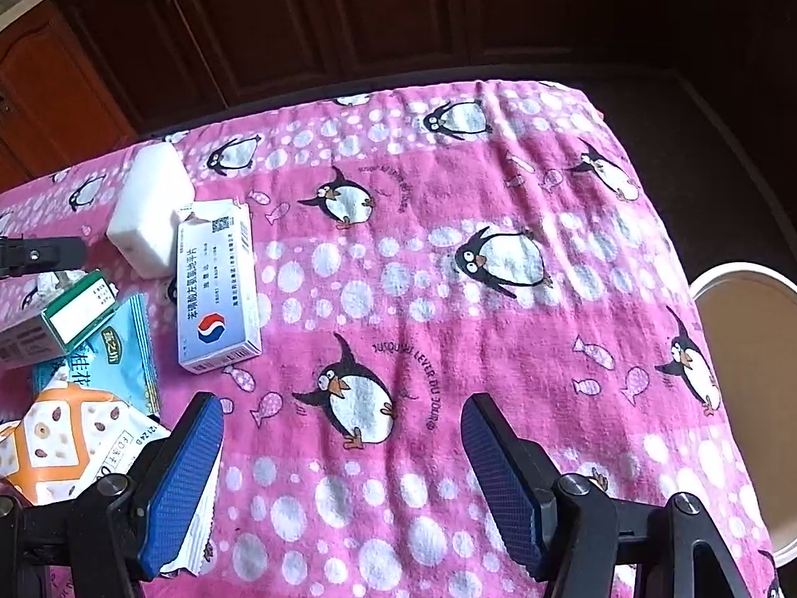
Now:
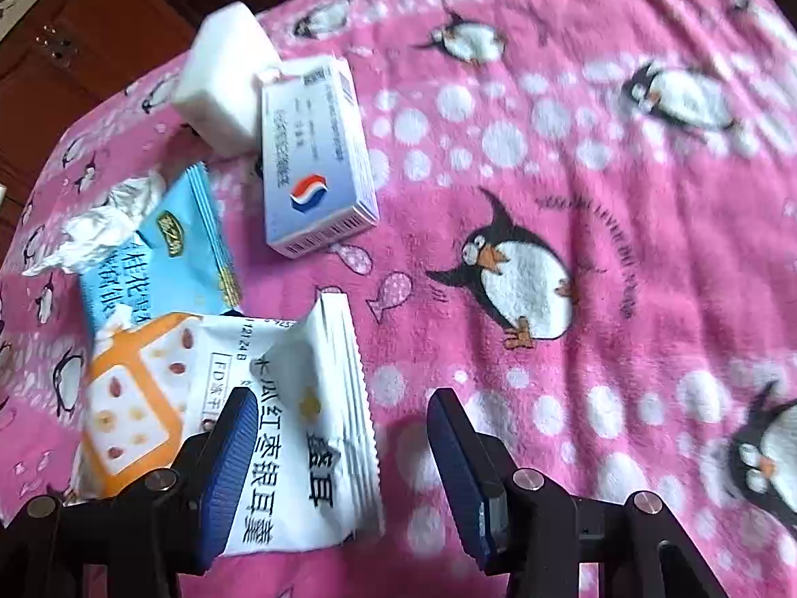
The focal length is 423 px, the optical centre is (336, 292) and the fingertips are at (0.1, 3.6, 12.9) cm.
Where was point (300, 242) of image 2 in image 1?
[203, 364]
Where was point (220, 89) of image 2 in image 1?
[147, 229]
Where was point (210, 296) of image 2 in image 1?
[137, 401]
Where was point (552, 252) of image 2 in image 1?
[380, 383]
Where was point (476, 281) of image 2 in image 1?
[326, 402]
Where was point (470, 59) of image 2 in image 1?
[343, 220]
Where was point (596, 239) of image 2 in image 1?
[413, 375]
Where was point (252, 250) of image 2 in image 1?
[164, 363]
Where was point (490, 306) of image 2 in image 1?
[334, 420]
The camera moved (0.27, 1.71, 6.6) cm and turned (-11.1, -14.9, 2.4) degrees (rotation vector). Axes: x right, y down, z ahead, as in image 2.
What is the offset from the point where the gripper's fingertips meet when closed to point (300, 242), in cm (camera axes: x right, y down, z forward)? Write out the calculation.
Same point in image 1: (203, 364)
Lens distortion: too large to triangulate
Estimated depth ≈ 17.4 cm
Right of the camera = (x − centre x) × depth ÷ focal length = (300 − 336) × 17.4 ÷ 423 = -1.5 cm
Down from the camera = (y − centre y) × depth ÷ focal length = (242 − 292) × 17.4 ÷ 423 = -2.1 cm
From the fingertips = (right, down, depth) − fingertips = (-1.5, -2.1, 17.4) − (0.1, 3.6, 12.9) = (-1.6, -5.7, 4.5) cm
Between the fingers? no
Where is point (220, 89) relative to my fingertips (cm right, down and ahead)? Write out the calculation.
Same point in image 1: (147, 229)
Lens distortion: too large to triangulate
Estimated depth ≈ 19.4 cm
Right of the camera ≈ -5.9 cm
Down from the camera ≈ -10.5 cm
From the fingertips = (right, down, depth) − fingertips = (-5.9, -10.5, 19.4) − (0.1, 3.6, 12.9) = (-6.0, -14.1, 6.5) cm
Between the fingers? no
